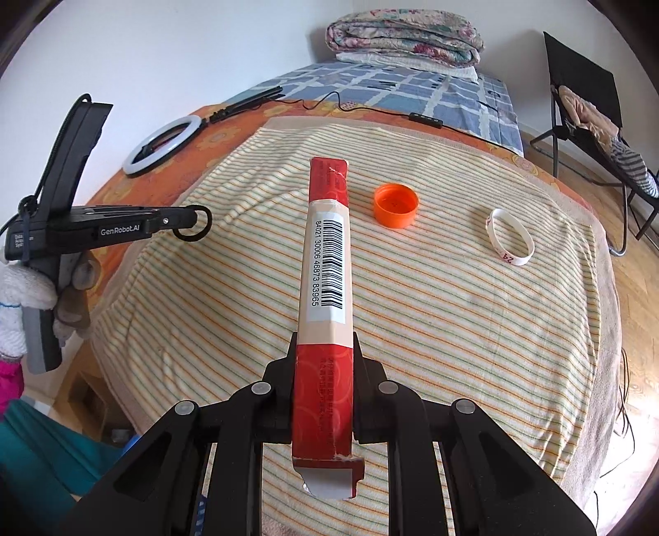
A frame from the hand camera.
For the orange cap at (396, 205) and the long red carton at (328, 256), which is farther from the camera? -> The more distant is the orange cap.
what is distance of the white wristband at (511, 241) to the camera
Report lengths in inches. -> Roughly 8.8 inches.
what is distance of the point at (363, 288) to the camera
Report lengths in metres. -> Depth: 0.216 metres.
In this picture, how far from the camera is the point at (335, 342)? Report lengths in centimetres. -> Approximately 7.7 centimetres.
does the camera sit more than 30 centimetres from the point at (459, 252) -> No
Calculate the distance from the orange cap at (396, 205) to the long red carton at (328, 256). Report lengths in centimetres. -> 19.4 centimetres
